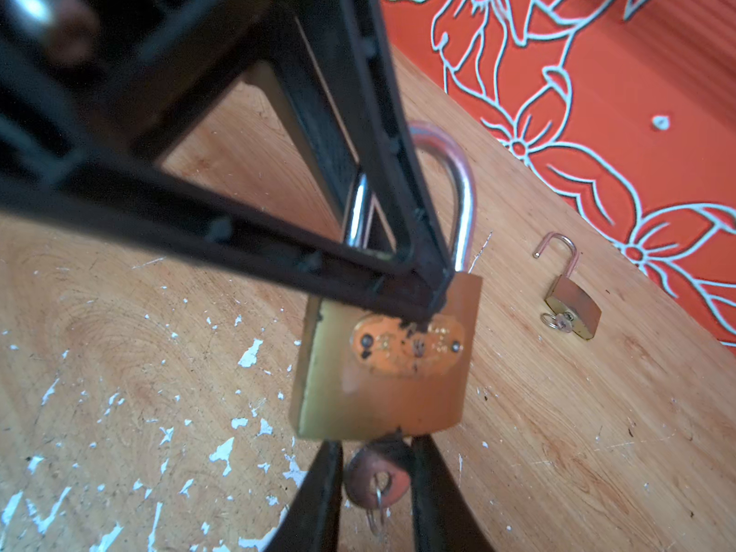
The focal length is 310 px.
pixel 671,329 z-depth (m): 0.39
pixel 402,533 distance from pixel 19,285 (m): 0.27
depth reading for pixel 696,175 (m): 0.38
pixel 19,285 depth estimate (m): 0.19
dist pixel 431,287 to pixel 685,405 (m): 0.44
less depth (pixel 402,533 vs pixel 685,405): pixel 402,533
pixel 431,287 depth (from camera) (m): 0.07
